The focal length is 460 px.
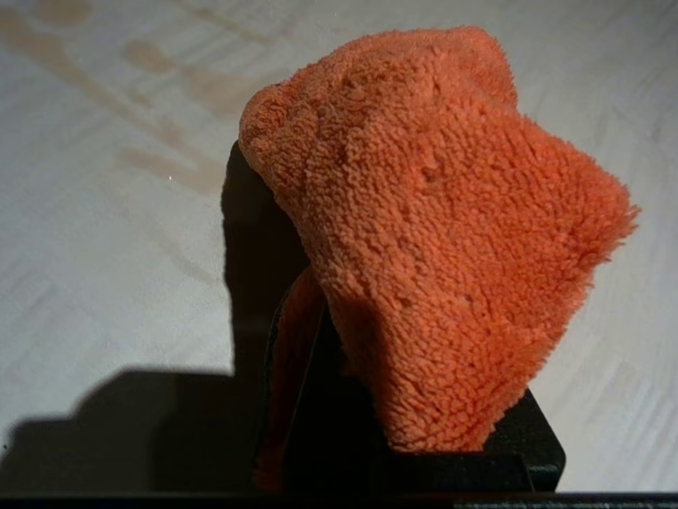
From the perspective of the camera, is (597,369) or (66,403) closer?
(66,403)

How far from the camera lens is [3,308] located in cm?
13.4

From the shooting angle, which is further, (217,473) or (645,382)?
(645,382)

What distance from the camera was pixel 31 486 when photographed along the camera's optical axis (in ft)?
0.399

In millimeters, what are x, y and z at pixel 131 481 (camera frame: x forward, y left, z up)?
(125, 56, -62)

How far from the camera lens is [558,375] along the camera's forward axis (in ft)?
0.525

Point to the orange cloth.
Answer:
(429, 232)

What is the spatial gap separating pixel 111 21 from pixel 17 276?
101mm

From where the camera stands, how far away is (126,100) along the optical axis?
163 millimetres

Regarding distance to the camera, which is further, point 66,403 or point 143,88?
point 143,88

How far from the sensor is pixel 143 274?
144mm

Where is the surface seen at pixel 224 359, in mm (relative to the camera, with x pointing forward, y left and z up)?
(140, 35, -32)

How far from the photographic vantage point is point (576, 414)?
15.6 centimetres

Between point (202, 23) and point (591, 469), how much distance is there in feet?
0.716

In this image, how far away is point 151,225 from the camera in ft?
0.491

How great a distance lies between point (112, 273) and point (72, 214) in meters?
0.024

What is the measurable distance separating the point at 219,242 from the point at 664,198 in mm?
197

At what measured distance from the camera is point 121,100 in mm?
162
